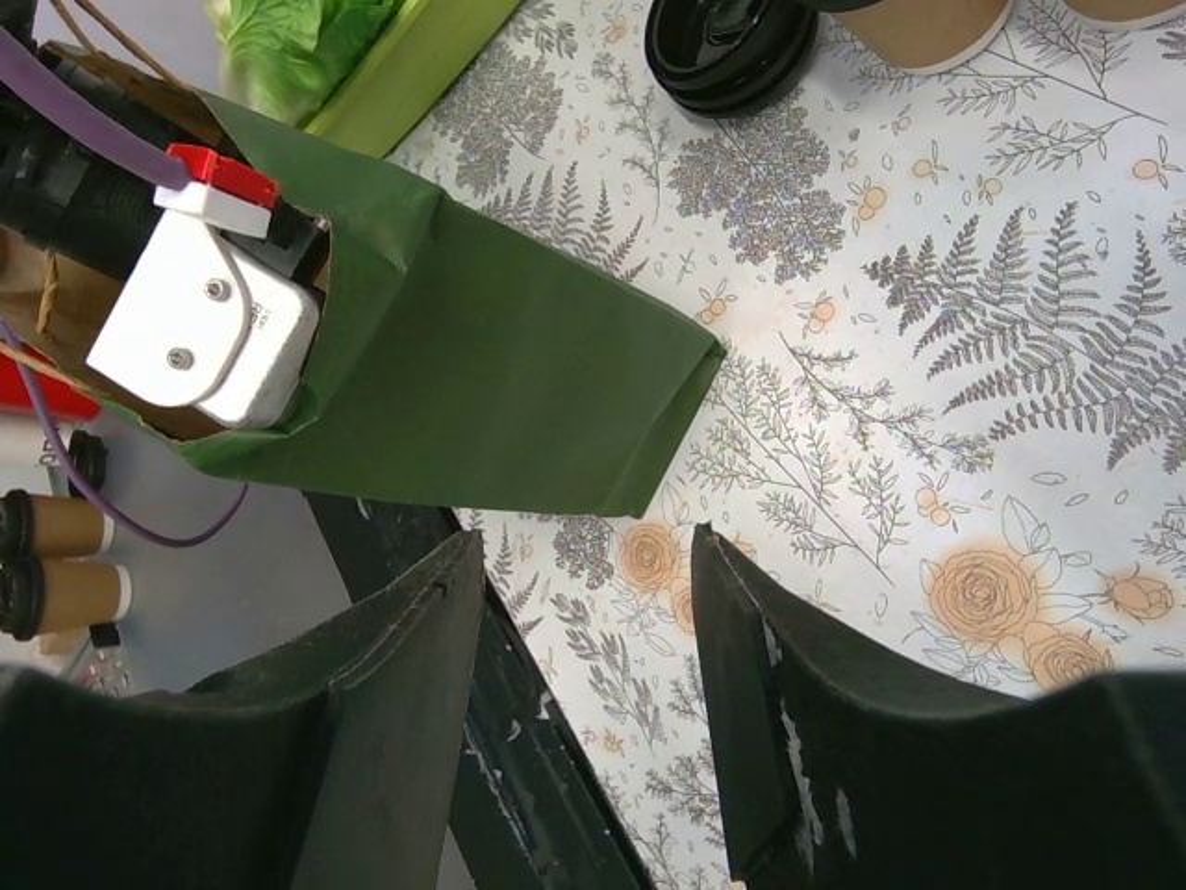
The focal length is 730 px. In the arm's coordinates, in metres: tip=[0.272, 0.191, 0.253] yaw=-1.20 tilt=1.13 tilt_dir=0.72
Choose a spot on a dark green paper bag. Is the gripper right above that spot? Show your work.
Dark green paper bag: at (488, 371)
Spot straight below the gripper: (886, 553)
Offset right in the image ≈ -0.097 m
Offset up in the image ≈ 0.067 m
Image right, in the arm's axes = (cos(yaw), sin(yaw)) = (cos(-1.20), sin(-1.20)) = (0.362, -0.932)
Image up, in the arm's axes = (-sin(yaw), cos(yaw)) = (0.932, 0.362)
Move = offset right × image right + offset up × image up = -0.097 × (0.362, -0.932) + 0.067 × (0.932, 0.362) = (0.027, 0.115) m
Goal = tip + move = (0.272, 0.191) + (0.027, 0.115) = (0.299, 0.306) m
Distance to move = √(0.027² + 0.115²) = 0.118 m
Lined up (within 0.02 m)? 0.118 ≥ 0.02, so no
